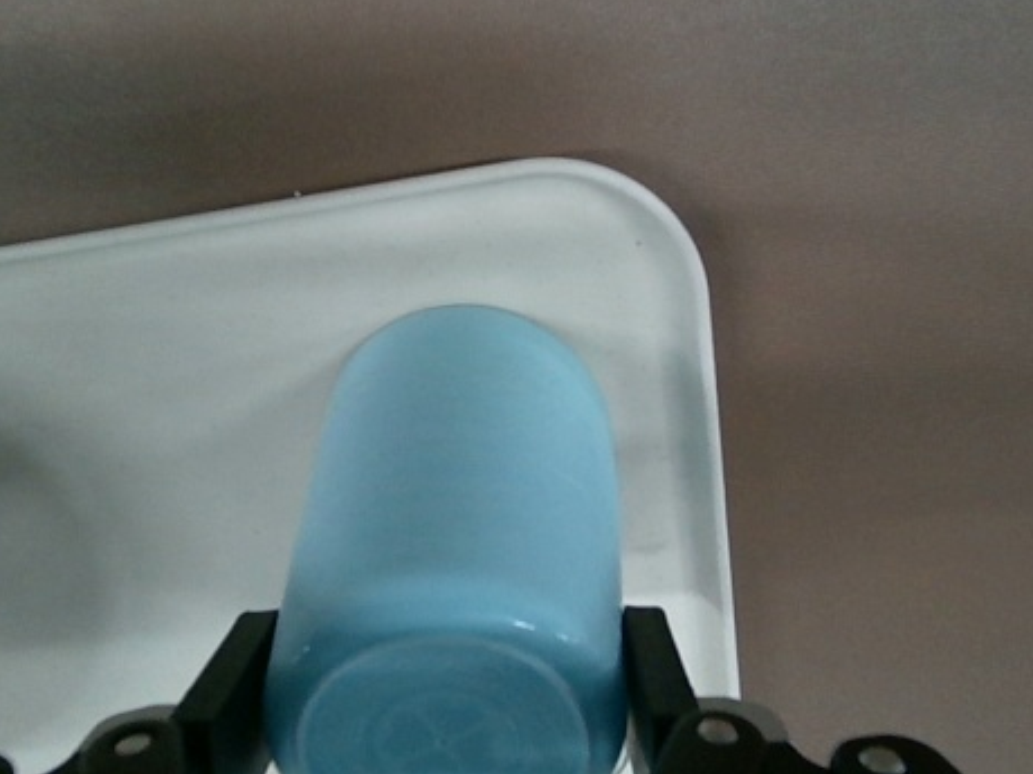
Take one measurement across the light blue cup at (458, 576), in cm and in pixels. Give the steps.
Actual span ≈ 5.4 cm
Opposite edges: (290, 576), (620, 576)
Span in pixels = 620 - 290 = 330 px
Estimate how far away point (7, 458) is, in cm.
20.7
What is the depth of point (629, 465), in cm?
21.1
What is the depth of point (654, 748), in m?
0.124
